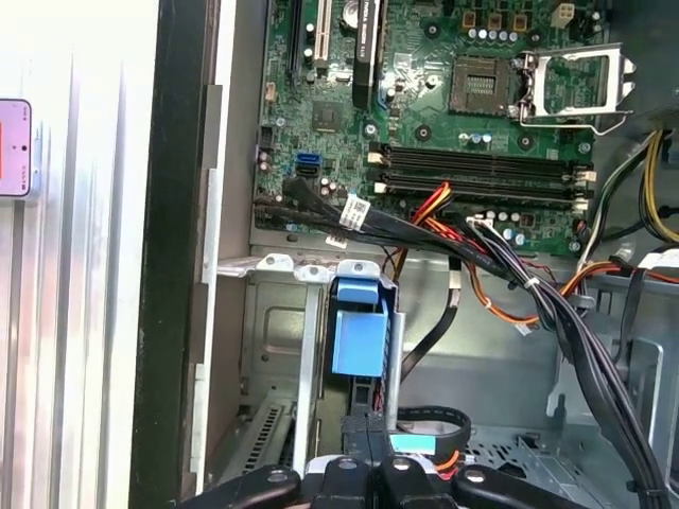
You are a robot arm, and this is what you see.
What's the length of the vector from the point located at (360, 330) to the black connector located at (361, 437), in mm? About 45 mm, straight-line.
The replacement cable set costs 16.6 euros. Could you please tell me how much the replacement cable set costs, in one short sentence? The replacement cable set costs 16.6 euros.
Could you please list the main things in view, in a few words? Circuit board, cables, metal case, blue part, phone, gripper
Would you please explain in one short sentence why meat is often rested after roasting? Resting lets the juices settle back through the meat so it stays moist when cut.
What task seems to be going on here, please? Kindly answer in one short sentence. A robot gripper seems to be working on the parts inside an open desktop computer.
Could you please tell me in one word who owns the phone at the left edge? Unknown
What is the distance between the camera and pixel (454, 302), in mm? It's about 265 mm away.
